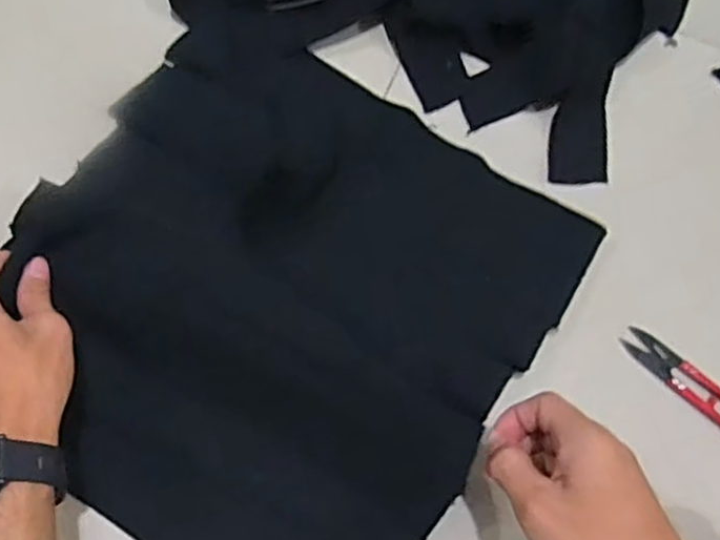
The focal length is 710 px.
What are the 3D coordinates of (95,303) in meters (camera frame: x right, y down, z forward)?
(-0.174, 0.022, 0.446)

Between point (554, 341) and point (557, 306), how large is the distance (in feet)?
0.083

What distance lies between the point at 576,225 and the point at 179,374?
297 millimetres

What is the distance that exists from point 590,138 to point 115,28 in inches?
14.50

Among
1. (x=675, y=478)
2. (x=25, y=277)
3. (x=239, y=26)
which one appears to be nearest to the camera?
(x=25, y=277)

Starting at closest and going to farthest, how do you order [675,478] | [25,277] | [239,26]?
[25,277]
[675,478]
[239,26]

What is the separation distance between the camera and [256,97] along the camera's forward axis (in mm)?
530

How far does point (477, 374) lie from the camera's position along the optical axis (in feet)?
1.590

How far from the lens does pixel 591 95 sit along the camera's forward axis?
1.898ft

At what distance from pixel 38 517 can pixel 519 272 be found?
13.69 inches

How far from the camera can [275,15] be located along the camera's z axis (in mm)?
568

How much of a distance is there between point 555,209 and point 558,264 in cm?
4.2

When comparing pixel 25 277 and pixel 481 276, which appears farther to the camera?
pixel 481 276

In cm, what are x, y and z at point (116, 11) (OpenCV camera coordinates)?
(-19.2, -20.1, 54.9)

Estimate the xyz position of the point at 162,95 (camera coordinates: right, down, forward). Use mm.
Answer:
(-149, -129, 525)

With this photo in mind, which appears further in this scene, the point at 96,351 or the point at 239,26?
the point at 239,26

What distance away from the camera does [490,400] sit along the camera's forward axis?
481 millimetres

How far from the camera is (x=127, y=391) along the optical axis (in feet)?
1.450

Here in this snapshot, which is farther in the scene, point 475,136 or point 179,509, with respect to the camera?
point 475,136

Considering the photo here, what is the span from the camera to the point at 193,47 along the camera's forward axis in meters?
0.546

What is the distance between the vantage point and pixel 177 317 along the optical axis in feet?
1.491

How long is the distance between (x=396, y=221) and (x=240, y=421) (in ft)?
0.578

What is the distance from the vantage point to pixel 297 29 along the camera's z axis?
1.858 feet
